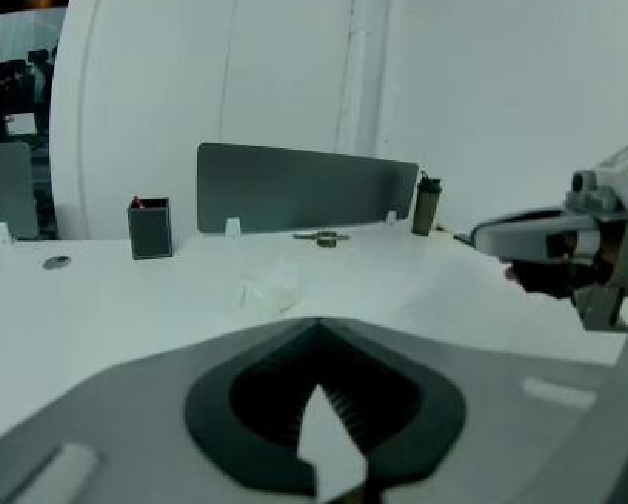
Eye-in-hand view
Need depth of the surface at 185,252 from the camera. 20 inches
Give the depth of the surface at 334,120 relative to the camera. 34 inches
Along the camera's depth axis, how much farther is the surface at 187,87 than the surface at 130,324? 10 inches
